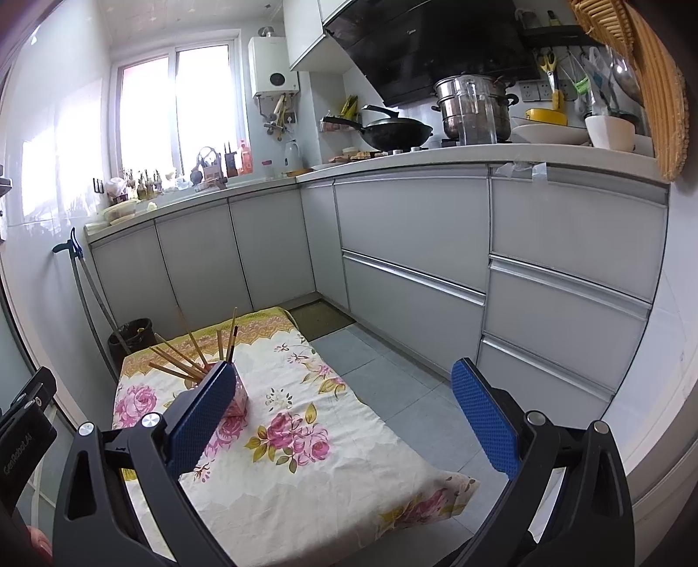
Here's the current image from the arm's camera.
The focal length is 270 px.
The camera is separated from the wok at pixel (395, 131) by 37.7 inches.
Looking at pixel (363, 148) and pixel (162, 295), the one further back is pixel (363, 148).
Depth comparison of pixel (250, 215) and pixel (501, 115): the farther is pixel (250, 215).
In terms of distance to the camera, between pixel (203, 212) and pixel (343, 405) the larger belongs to pixel (203, 212).
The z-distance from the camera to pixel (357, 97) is 58.5 inches.
